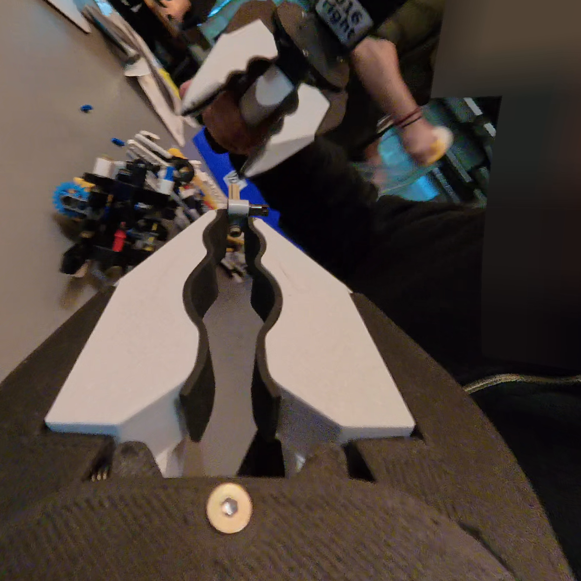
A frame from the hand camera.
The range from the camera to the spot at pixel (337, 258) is 48.6 centimeters.
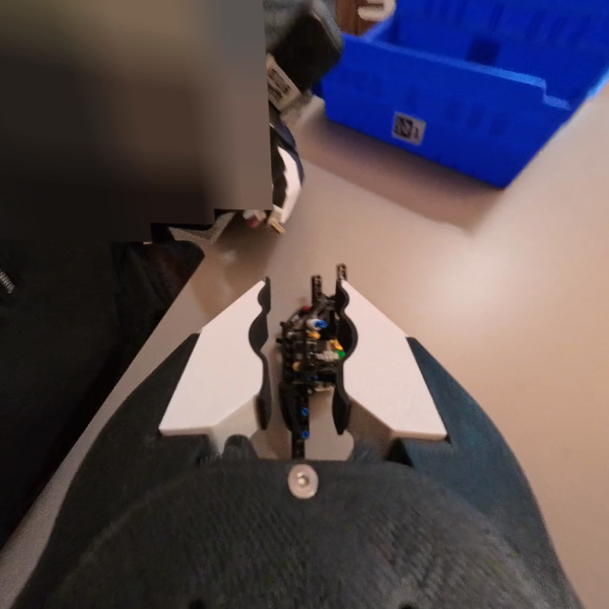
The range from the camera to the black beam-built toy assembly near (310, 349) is 19.0 centimeters.
